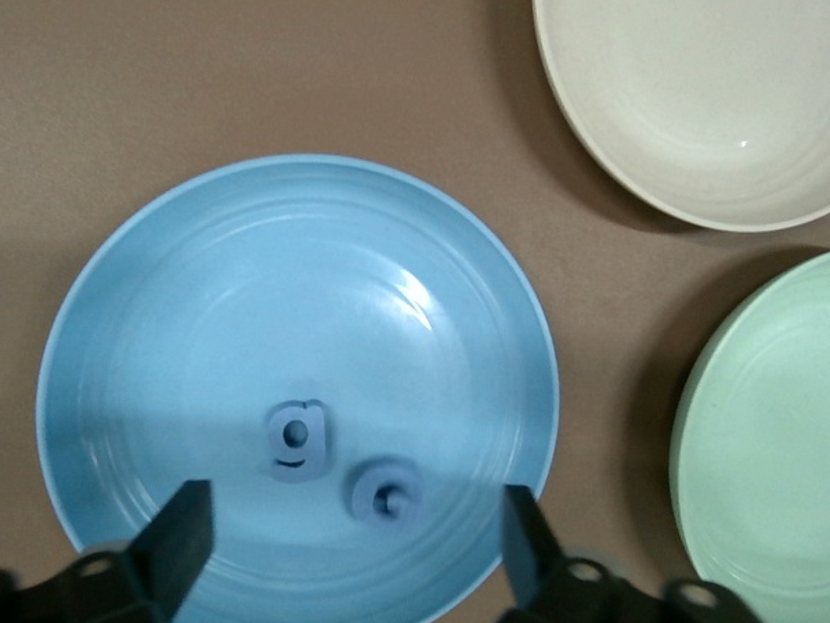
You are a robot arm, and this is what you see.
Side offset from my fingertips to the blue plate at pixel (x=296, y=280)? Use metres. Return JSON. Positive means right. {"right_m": -0.029}
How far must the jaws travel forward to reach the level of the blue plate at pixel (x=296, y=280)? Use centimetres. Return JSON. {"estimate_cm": 6.2}
